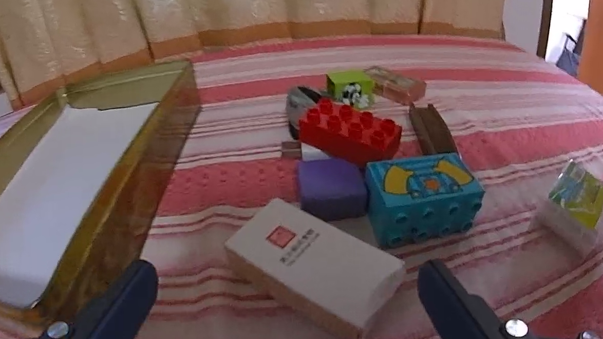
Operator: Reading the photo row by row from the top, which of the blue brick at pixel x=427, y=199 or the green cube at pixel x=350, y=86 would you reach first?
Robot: the green cube
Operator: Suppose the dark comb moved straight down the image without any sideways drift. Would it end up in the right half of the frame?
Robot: yes
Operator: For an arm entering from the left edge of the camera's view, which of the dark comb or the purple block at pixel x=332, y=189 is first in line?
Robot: the purple block
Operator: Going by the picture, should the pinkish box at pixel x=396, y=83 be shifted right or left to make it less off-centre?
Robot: left
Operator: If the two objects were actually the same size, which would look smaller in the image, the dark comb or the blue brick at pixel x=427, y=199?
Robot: the dark comb
